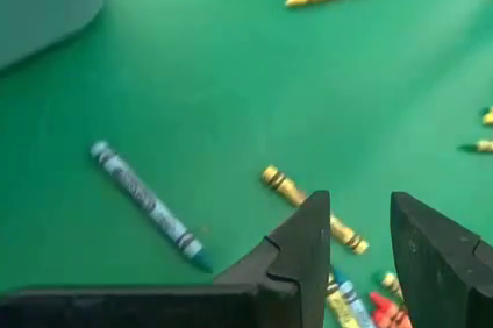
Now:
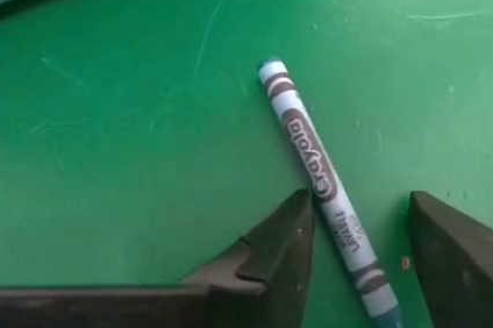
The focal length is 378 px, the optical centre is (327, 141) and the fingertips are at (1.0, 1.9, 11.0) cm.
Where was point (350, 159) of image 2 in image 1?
[158, 184]
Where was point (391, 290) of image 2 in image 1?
[198, 242]
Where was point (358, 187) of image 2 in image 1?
[167, 195]
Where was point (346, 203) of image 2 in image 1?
[163, 208]
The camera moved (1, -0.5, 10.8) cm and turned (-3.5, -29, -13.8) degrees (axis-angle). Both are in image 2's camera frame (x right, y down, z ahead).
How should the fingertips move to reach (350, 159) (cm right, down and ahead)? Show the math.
Same point in image 1: (158, 184)
Lens distortion: small, but the point shifts too little to triangulate reliably
Estimated depth ~ 10.4 cm
Right of the camera = (x - centre x) * depth / focal length = (350 - 327) * 10.4 / 378 = 0.6 cm
Down from the camera = (y - centre y) * depth / focal length = (159 - 141) * 10.4 / 378 = 0.5 cm
Offset = (right, down, depth) - fingertips = (0.6, 0.5, 10.4) - (1.0, 1.9, 11.0) = (-0.4, -1.4, -0.6) cm
Is that point where the fingertips would close? maybe
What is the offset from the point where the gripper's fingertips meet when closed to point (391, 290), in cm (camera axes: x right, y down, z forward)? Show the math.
Same point in image 1: (198, 242)
Lens distortion: small
Corrected for the turn = (198, 242) rotated by (3.5, 29, 13.8) degrees = (377, 204)
Parallax in y = 204 - 290 = -86 px
Pixels from centre = 204 - 141 = 63 px
Depth = (focal length * move down - pixels from centre * move ahead) / parallax = (378 * (-0.5) - 63 * 10.8) / (-86) = (-189 - 680.4) / (-86) = -869.4 / (-86) = 10.1 cm
Right of the camera = (x - centre x) * depth / focal length = (391 - 327) * 10.1 / 378 = 1.7 cm
Down from the camera = (y - centre y) * depth / focal length = (290 - 141) * 10.1 / 378 = 4.0 cm
Offset = (right, down, depth) - fingertips = (1.7, 4.0, 10.1) - (1.0, 1.9, 11.0) = (0.7, 2.1, -0.9) cm
Is that point where the fingertips would close? maybe
